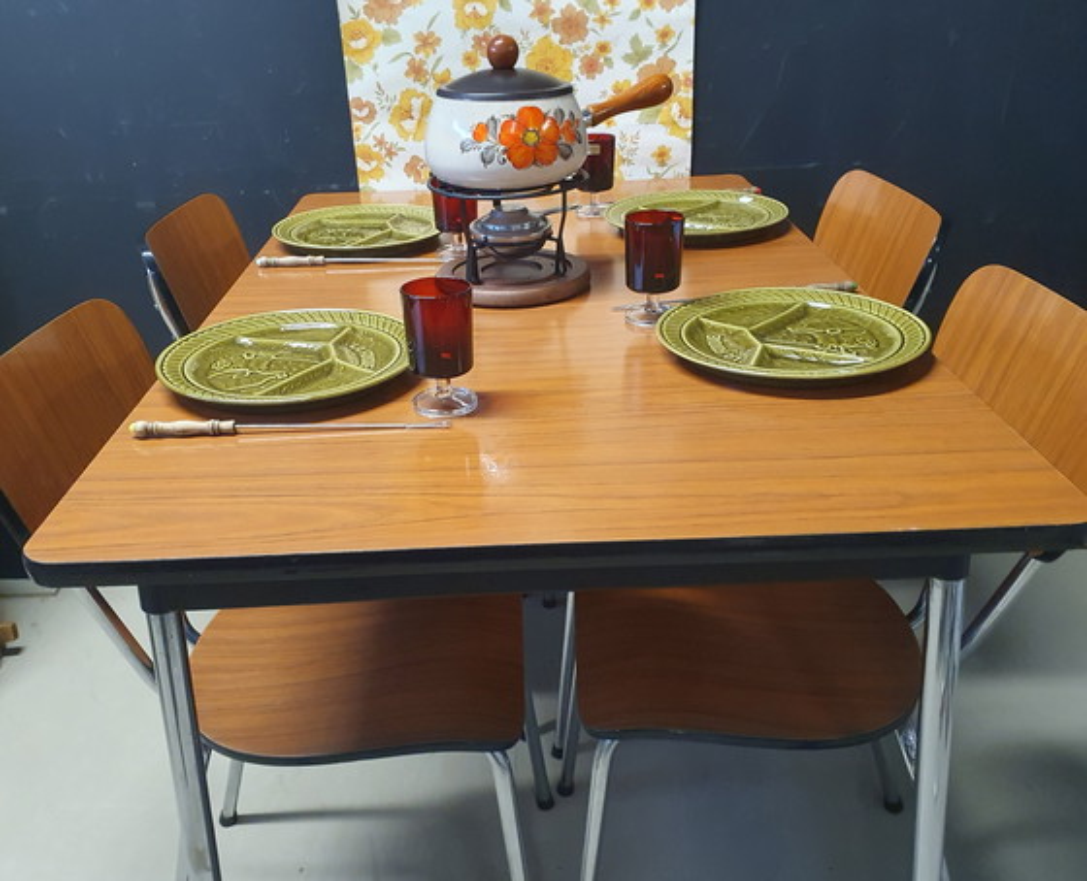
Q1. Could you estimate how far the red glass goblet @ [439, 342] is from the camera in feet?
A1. 5.0

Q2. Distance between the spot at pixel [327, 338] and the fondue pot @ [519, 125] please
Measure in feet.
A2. 1.0

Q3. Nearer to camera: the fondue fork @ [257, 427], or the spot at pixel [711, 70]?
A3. fondue fork @ [257, 427]

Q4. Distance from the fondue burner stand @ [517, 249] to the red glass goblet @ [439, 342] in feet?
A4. 1.4

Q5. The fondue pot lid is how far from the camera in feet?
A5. 5.9

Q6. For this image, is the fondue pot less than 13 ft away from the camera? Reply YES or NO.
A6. YES

